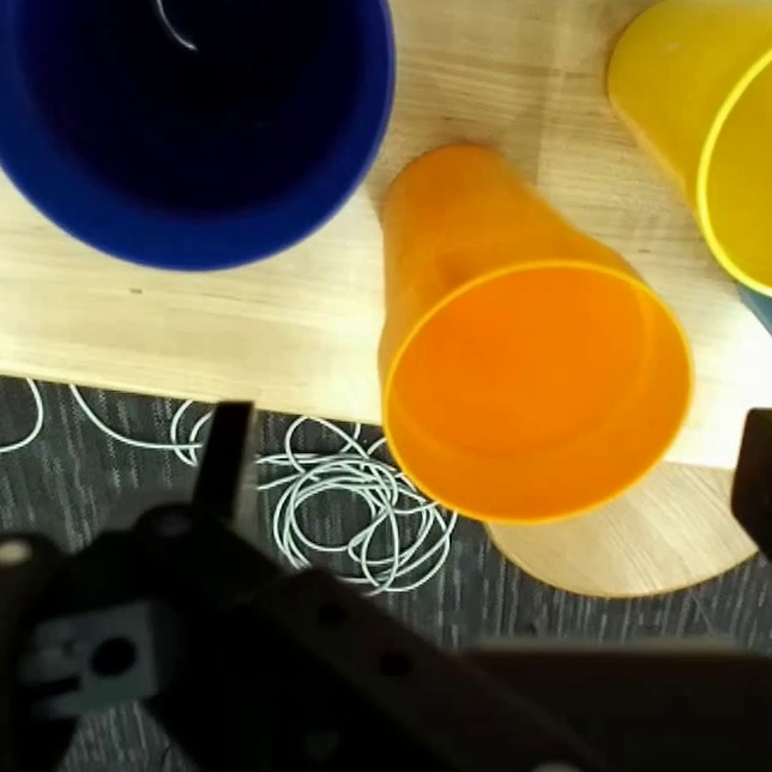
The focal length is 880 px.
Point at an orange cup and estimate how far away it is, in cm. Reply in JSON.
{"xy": [536, 372], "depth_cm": 30.3}
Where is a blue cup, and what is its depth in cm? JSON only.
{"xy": [185, 126], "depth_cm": 27.3}
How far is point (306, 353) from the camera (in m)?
0.414
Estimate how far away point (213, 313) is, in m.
0.404
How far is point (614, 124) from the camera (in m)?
0.366
